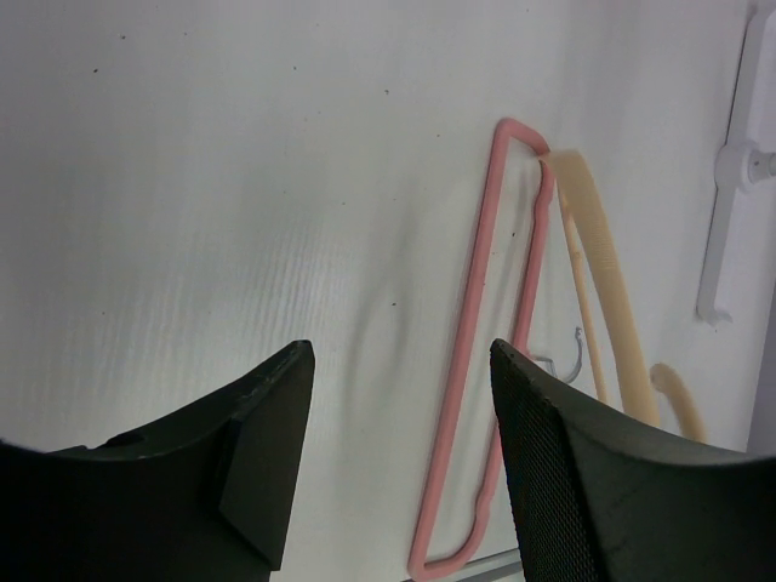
The thin pink bar at (507, 130) lies ahead of the gripper tips, along the gripper axis, by 230 mm.
The left/right displacement of the thin pink bar at (507, 130) relative to the tool tip is 79 mm to the right.
